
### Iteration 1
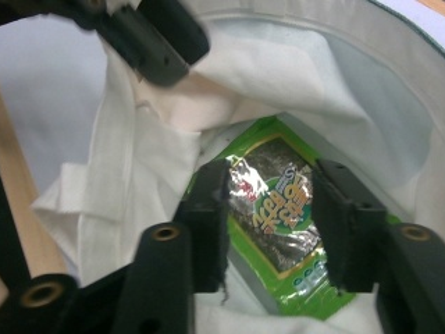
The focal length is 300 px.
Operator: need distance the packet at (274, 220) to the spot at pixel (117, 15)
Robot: My estimate is 0.164 m.
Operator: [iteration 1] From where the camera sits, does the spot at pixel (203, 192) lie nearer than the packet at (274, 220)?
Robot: Yes.
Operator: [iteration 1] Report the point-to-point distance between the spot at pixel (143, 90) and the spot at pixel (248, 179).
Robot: I get 0.117 m.

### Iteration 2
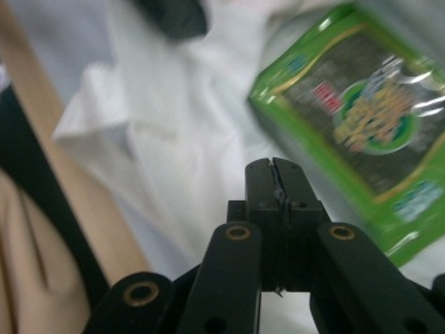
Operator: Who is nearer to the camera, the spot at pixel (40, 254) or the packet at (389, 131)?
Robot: The packet at (389, 131), it seems.
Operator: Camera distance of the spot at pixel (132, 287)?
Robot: The depth is 0.060 m.

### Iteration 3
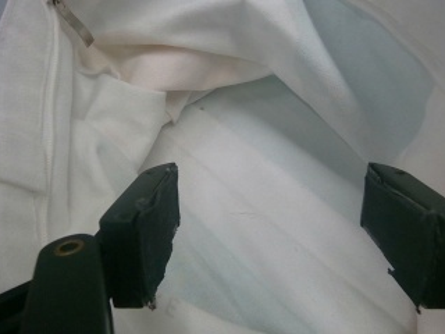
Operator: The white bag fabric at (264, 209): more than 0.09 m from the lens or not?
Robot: Yes.
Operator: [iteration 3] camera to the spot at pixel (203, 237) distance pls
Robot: It's about 0.194 m away.
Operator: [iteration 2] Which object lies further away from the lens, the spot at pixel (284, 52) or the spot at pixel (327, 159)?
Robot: I'd go with the spot at pixel (284, 52).
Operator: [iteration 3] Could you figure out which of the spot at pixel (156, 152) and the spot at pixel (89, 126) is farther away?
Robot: The spot at pixel (156, 152) sits farther back.
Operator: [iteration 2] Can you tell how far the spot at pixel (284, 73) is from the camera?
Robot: 0.190 m.
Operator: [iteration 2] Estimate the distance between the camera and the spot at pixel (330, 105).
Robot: Estimated at 0.184 m.
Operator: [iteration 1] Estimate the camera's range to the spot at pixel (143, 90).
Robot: Maybe 0.265 m.
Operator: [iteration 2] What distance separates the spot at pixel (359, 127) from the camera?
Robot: I'd say 0.178 m.
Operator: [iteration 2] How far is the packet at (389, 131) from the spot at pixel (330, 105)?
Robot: About 0.039 m, straight-line.
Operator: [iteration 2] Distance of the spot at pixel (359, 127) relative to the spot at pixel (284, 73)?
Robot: The distance is about 0.058 m.
